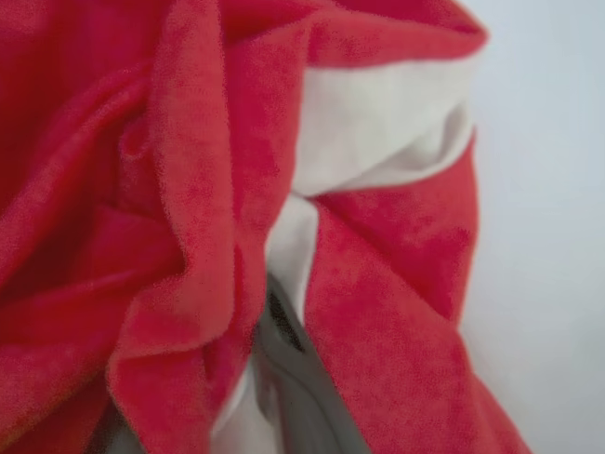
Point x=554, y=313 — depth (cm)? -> 26.1 cm, roughly.
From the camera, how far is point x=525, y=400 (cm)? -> 26.3 cm from the camera.
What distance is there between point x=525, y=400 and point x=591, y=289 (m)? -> Looks like 0.068 m.
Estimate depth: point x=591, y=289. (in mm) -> Roughly 266 mm from the viewpoint.
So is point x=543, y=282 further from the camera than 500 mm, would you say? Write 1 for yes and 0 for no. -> 0
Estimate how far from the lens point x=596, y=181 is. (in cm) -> Depth: 25.4 cm.
